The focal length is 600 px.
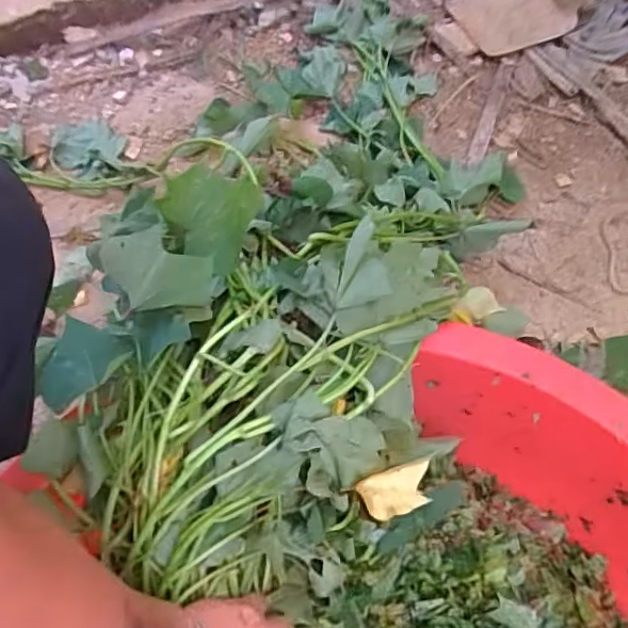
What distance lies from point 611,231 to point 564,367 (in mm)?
348

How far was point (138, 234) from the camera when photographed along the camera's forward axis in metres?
0.460

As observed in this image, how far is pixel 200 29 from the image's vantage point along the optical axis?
39.79 inches

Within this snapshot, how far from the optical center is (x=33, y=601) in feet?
0.895

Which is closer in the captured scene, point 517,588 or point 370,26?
point 517,588

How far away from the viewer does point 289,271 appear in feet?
1.614

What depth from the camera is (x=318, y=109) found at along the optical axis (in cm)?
91.2

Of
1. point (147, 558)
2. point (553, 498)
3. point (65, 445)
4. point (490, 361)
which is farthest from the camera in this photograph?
point (553, 498)

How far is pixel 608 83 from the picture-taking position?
92.6 centimetres

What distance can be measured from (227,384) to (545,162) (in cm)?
63.3

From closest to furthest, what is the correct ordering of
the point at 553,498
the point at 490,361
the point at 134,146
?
the point at 490,361
the point at 553,498
the point at 134,146

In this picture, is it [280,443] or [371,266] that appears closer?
[280,443]

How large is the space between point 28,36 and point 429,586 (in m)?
0.975

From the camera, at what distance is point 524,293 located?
0.749 metres

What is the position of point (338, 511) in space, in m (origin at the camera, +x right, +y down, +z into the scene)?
(0.022, 0.174, 0.523)

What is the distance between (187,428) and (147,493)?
0.172 ft

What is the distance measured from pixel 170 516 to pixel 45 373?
159 mm

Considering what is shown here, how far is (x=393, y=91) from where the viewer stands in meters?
0.912

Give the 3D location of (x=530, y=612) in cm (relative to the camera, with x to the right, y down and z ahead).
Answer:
(17.7, 24.4, 48.0)

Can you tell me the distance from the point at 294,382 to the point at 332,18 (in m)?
0.740

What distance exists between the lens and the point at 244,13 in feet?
3.290

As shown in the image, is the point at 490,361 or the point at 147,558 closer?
the point at 147,558

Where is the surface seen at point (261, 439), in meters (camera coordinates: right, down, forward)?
(-0.039, 0.094, 0.447)
